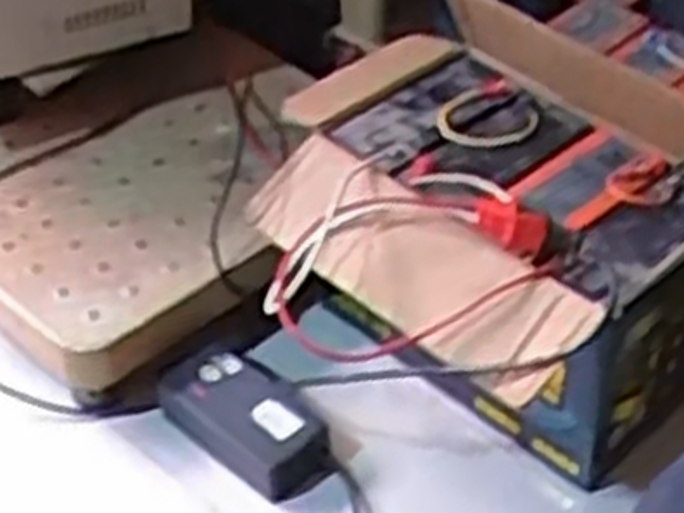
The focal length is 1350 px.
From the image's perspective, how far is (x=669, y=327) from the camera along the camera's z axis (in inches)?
40.87

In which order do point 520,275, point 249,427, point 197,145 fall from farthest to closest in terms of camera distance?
1. point 197,145
2. point 249,427
3. point 520,275

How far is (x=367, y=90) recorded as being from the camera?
114.8cm

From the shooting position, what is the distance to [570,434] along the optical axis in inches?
41.85

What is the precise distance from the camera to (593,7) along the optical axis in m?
1.310

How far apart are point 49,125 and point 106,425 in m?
0.293

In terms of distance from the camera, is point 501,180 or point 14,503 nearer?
point 501,180

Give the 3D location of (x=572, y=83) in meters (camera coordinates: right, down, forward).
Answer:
(0.202, -0.152, 1.173)

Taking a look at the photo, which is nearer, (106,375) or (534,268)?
(534,268)

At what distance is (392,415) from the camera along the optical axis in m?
1.113

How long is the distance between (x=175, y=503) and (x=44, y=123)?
0.389 metres

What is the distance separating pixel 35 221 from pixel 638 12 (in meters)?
0.603

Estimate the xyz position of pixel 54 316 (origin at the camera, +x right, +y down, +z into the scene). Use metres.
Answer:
(-0.235, 0.050, 1.124)

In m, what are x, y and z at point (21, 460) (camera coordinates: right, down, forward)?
(-0.278, 0.178, 1.199)

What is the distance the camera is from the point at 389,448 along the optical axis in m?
1.105

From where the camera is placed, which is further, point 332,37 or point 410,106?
point 332,37

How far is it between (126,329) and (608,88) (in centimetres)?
46.5

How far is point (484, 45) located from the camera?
114.4cm

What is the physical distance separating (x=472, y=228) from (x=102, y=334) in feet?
1.071

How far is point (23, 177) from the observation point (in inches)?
48.49

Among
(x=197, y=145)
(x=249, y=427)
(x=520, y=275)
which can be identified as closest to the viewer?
(x=520, y=275)

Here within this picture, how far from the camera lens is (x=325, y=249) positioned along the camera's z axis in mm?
1040

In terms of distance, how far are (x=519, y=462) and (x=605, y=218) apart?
0.754 feet
